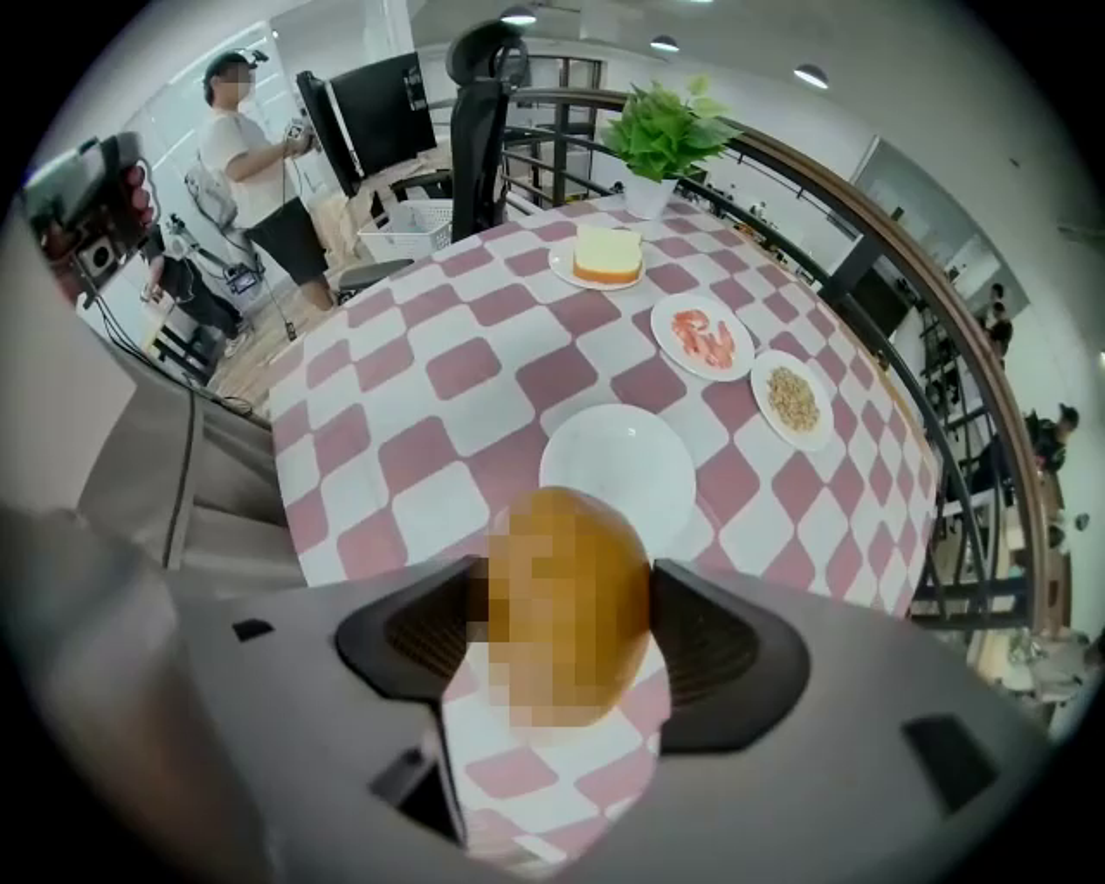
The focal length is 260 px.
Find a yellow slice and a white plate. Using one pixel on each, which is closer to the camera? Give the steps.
Yellow slice: at (606, 256), depth ≈ 33.4 cm
White plate: at (620, 451), depth ≈ 26.1 cm
Compare the depths: 26.1 < 33.4
Closer: white plate
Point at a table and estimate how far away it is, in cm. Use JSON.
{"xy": [432, 372], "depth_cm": 29.6}
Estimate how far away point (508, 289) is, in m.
0.347
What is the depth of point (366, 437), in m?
0.265
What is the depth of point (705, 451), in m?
0.266
